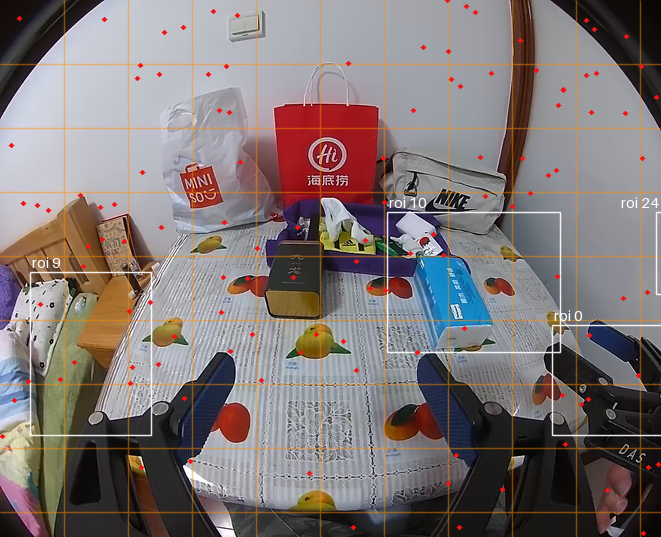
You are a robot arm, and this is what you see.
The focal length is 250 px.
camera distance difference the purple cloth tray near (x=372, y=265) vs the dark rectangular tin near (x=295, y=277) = 89mm
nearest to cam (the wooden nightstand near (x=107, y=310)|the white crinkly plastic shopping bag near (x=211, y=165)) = the white crinkly plastic shopping bag
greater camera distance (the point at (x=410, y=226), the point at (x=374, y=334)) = the point at (x=410, y=226)
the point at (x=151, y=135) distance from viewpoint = 501mm
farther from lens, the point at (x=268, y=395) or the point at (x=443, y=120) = the point at (x=443, y=120)
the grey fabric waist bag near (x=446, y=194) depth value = 549mm
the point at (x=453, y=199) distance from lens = 549mm
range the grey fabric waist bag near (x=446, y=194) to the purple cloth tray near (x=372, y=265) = 302mm
